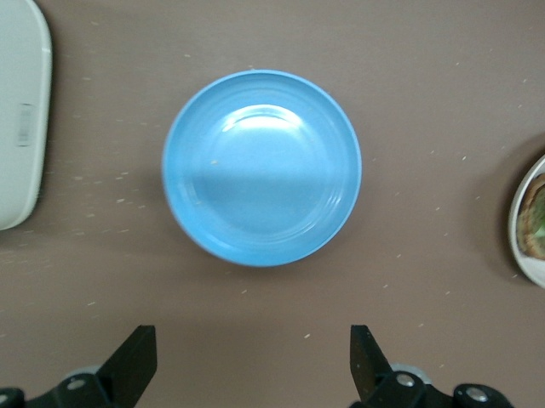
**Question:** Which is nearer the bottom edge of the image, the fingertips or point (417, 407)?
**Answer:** point (417, 407)

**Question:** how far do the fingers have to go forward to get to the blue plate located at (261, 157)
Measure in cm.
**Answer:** 19.2

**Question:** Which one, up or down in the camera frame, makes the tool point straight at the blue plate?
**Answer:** up

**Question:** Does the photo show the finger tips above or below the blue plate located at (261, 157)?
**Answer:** below

